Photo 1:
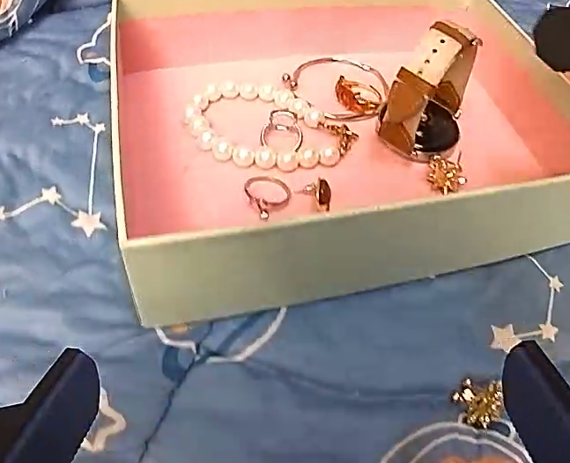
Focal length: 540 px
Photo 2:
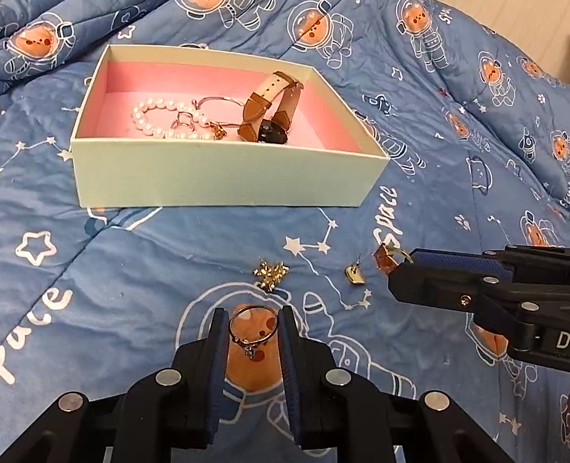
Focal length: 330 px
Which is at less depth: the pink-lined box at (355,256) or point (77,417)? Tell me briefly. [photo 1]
Point (77,417) sits closer.
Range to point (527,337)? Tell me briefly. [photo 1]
Roughly 189 millimeters.
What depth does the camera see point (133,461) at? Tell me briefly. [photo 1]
Roughly 149 millimeters from the viewpoint.
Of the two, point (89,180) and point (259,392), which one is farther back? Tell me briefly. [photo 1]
Point (89,180) is farther.
